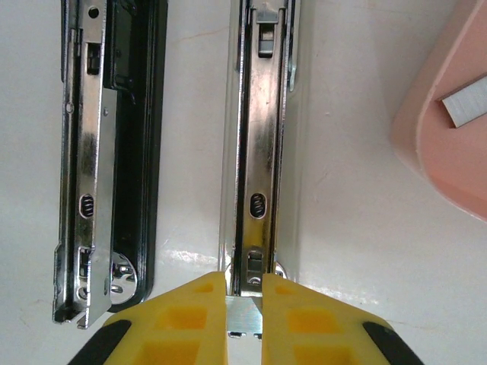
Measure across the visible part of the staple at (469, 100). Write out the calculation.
True span ≈ 1.2 cm
Edge pixels: (463, 87), (478, 117)
Span in pixels = √((478 - 463)² + (117 - 87)²) = 34 px
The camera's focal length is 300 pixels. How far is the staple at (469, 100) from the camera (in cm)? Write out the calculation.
Distance = focal length · true span / span in pixels = 300 · 1.2 / 34 = 10.6 cm
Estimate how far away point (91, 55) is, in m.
0.11
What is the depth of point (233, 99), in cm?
12.8
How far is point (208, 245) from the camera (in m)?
0.14
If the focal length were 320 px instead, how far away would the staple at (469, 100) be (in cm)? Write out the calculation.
Distance = focal length · true span / span in pixels = 320 · 1.2 / 34 = 11.3 cm
